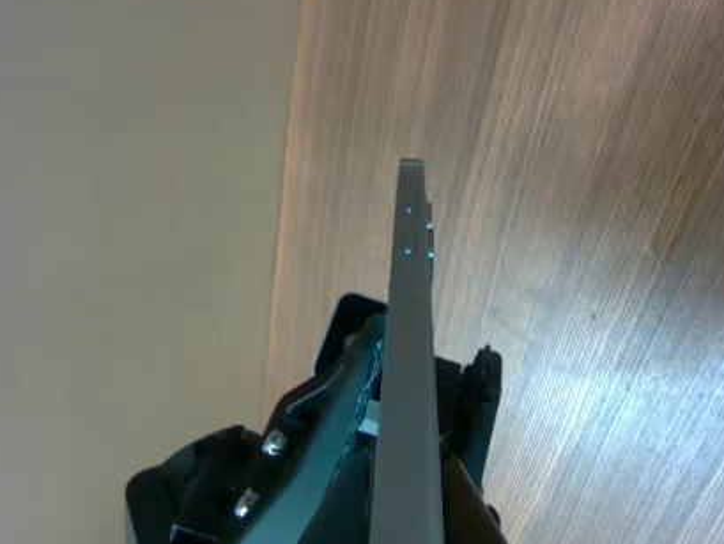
Would the point at (544, 277) be farther from the viewpoint than the point at (402, 392)?
=> yes
Would the point at (535, 204) be farther from the viewpoint than the point at (501, 431)?
=> no
Would the point at (528, 404) be farther from the viewpoint than the point at (652, 169)?
=> yes
Find the distance between the point at (700, 376) and the camera. No need to be exact. Use a full sentence.
=> The z-distance from the camera to the point at (700, 376) is 13 inches.
Distance between the point at (700, 376) and the point at (528, 404) please
No need to be exact. Use a full sentence.
=> As the crow flies, the point at (700, 376) to the point at (528, 404) is 5 inches.
